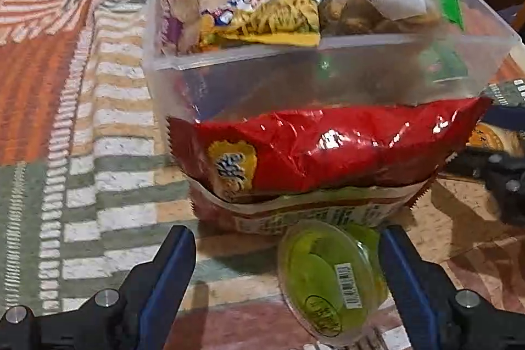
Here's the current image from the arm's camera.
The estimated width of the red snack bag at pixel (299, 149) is 2.7 centimetres.
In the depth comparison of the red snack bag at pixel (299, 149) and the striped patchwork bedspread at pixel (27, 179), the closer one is the red snack bag.
